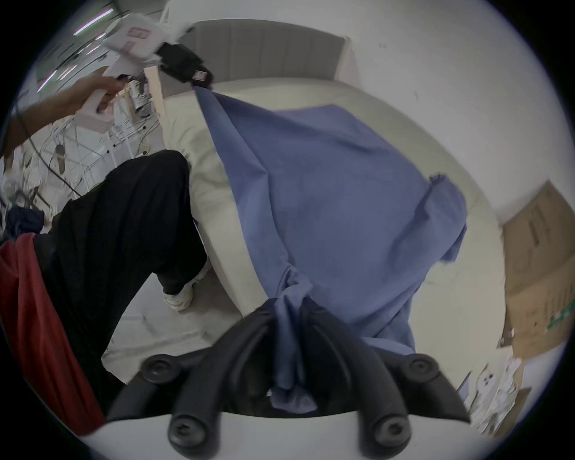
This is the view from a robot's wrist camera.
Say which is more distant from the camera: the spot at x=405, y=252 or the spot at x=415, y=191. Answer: The spot at x=415, y=191
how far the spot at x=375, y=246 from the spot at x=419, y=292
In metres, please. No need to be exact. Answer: ~0.10 m
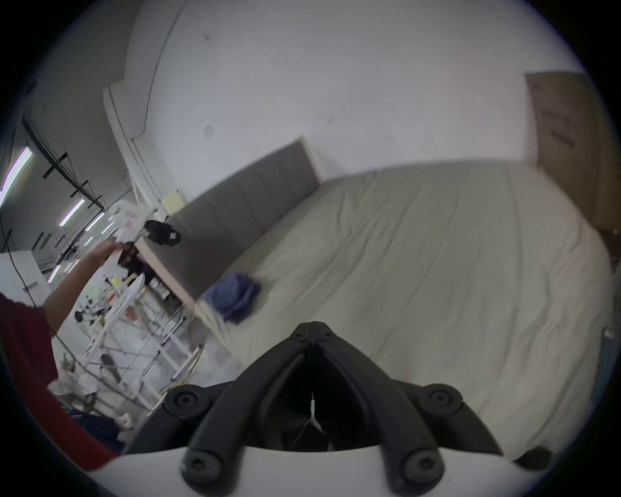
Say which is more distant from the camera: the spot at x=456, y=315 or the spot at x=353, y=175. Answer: The spot at x=353, y=175
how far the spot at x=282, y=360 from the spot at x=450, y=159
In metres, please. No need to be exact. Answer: ~1.16 m
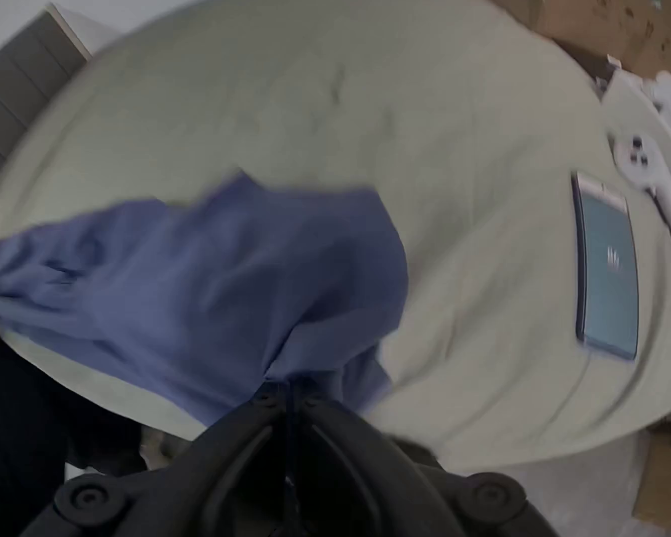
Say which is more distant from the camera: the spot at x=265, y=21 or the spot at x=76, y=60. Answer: The spot at x=76, y=60
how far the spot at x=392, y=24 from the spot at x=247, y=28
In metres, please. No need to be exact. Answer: ~0.22 m
